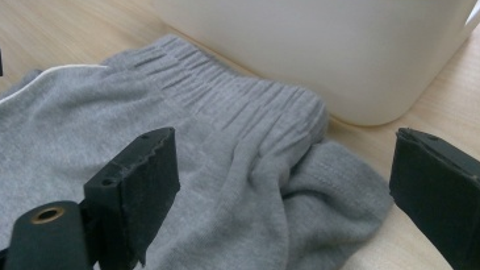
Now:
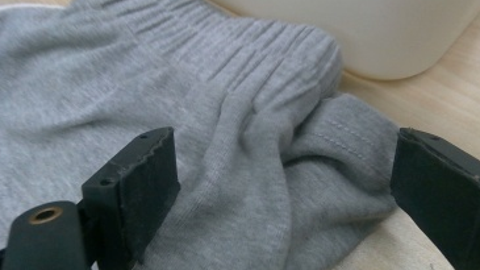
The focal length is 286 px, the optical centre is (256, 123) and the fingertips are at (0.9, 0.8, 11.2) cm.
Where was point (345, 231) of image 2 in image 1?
[332, 251]
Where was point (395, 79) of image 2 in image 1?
[374, 125]
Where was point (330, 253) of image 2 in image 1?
[321, 269]
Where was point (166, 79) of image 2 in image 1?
[187, 127]
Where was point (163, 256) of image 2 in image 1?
[190, 268]
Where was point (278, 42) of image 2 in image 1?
[277, 100]
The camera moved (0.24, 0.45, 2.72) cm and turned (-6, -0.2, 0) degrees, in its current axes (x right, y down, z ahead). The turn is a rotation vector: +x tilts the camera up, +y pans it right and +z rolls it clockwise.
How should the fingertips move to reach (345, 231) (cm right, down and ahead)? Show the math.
Match in image 1: (332, 251)
Lens distortion: small
Corrected for the turn = (332, 251) rotated by (6, 0.2, 0) degrees = (330, 217)
Shift in x = 330 - 345 = -15 px
Pixels from centre = 330 - 256 = 74 px
Depth = (focal length * move right - pixels from centre * move ahead) / shift = (286 * 0.24 - 74 * 2.72) / (-15) = (68.64 - 201.28) / (-15) = -132.64 / (-15) = 8.8 cm
Right of the camera = (x - centre x) * depth / focal length = (345 - 256) * 8.8 / 286 = 2.7 cm
Down from the camera = (y - centre y) * depth / focal length = (231 - 123) * 8.8 / 286 = 3.3 cm
Offset = (right, down, depth) - fingertips = (2.7, 3.3, 8.8) - (0.9, 0.8, 11.2) = (1.8, 2.5, -2.4) cm
Between the fingers? maybe
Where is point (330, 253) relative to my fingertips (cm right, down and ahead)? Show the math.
Match in image 1: (321, 269)
Lens distortion: small
Corrected for the turn = (321, 269) rotated by (6, 0.2, 0) degrees = (319, 233)
Shift in y = 233 - 253 = -20 px
Pixels from centre = 233 - 123 = 110 px
Depth = (focal length * move down - pixels from centre * move ahead) / shift = (286 * 0.45 - 110 * 2.72) / (-20) = (128.7 - 299.2) / (-20) = -170.5 / (-20) = 8.5 cm
Right of the camera = (x - centre x) * depth / focal length = (330 - 256) * 8.5 / 286 = 2.2 cm
Down from the camera = (y - centre y) * depth / focal length = (253 - 123) * 8.5 / 286 = 3.9 cm
Offset = (right, down, depth) - fingertips = (2.2, 3.9, 8.5) - (0.9, 0.8, 11.2) = (1.3, 3.1, -2.7) cm
Between the fingers? no
